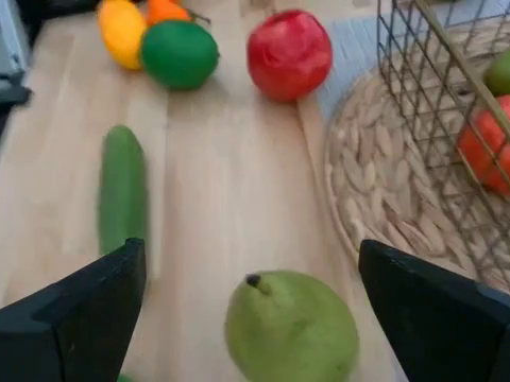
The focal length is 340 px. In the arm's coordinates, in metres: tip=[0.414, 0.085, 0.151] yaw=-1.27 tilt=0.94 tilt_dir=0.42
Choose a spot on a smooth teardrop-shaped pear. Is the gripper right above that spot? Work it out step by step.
Smooth teardrop-shaped pear: pixel (292, 328)
Spot straight below the gripper: (269, 309)
Gap right in the image: about 0.011 m
Gap up in the image: about -0.006 m
Image right, in the arm's axes = (cos(yaw), sin(yaw)) = (cos(-1.27), sin(-1.27)) = (0.296, -0.955)
Image up, in the arm's axes = (-sin(yaw), cos(yaw)) = (0.955, 0.296)
Move = gap right * image right + gap up * image up = 0.011 * (0.296, -0.955) + (-0.006) * (0.955, 0.296) = (-0.002, -0.012) m
New position = tip + move = (0.414, 0.085) + (-0.002, -0.012) = (0.412, 0.073) m
Length of the move = sqrt((-0.002)^2 + (-0.012)^2) = 0.012 m
Lined up (within 0.02 m)? 0.012 < 0.02, so yes
